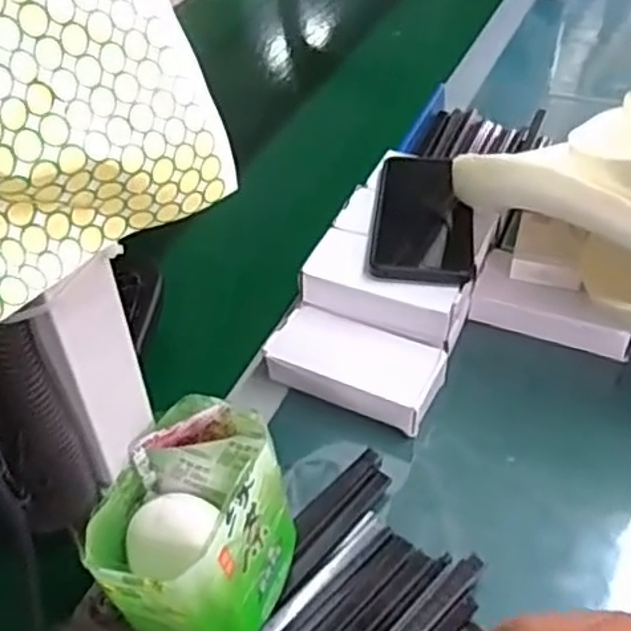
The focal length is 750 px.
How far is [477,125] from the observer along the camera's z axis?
2.580 feet

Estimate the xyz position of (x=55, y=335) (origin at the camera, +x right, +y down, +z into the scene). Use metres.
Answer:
(-0.110, 0.008, 0.309)

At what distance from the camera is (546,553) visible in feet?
1.933

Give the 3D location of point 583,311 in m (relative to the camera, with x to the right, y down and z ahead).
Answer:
(0.207, -0.004, 0.608)

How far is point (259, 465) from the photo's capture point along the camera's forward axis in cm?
38.6

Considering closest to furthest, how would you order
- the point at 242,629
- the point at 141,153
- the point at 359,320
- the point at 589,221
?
1. the point at 141,153
2. the point at 242,629
3. the point at 589,221
4. the point at 359,320

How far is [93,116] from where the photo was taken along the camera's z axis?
0.852 feet

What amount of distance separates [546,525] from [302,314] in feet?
0.801

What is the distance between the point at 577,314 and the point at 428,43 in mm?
1822

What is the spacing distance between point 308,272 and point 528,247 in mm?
184

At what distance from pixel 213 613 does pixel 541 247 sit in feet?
1.321

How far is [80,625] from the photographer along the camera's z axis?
1.515ft

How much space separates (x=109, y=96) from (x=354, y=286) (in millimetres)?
345

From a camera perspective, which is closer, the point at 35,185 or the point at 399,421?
the point at 35,185

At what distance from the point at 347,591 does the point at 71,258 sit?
296 mm

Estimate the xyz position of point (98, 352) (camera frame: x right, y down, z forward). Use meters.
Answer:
(-0.100, 0.017, 0.341)

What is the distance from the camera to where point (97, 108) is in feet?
0.855

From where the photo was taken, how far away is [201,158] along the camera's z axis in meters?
0.300

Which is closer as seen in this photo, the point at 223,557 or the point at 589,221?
the point at 223,557

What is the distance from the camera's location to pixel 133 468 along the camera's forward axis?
0.398m

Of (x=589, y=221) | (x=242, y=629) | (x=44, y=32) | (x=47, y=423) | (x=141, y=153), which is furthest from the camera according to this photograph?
(x=589, y=221)

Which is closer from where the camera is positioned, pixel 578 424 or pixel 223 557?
pixel 223 557

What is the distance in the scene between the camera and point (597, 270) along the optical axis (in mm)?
600
